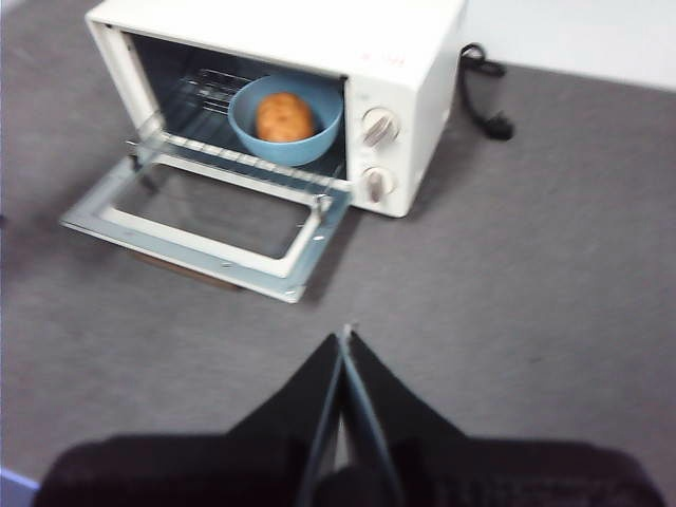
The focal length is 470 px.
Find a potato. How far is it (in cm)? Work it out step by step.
Pixel: (286, 117)
Edge pixels: (256, 117), (313, 117)
Size in the image = 313 − 256 = 57 px
True size ≈ 6.1 cm
Depth = focal length × true size / size in the image = 470 × 6.1 / 57 = 50.3 cm
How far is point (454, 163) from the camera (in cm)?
64.6
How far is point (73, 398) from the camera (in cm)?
46.0
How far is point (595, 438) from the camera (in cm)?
42.9
